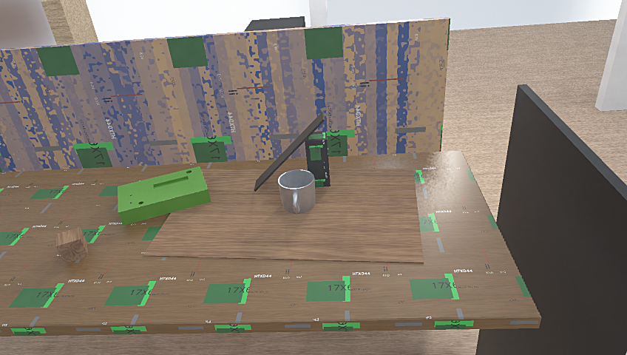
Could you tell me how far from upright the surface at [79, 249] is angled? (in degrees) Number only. 0
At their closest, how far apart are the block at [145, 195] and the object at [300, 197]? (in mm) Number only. 166
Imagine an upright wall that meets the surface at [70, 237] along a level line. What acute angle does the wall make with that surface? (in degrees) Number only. 89
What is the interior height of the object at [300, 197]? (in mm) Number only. 60
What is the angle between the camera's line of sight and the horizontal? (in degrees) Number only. 31
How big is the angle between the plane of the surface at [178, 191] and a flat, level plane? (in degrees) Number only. 0
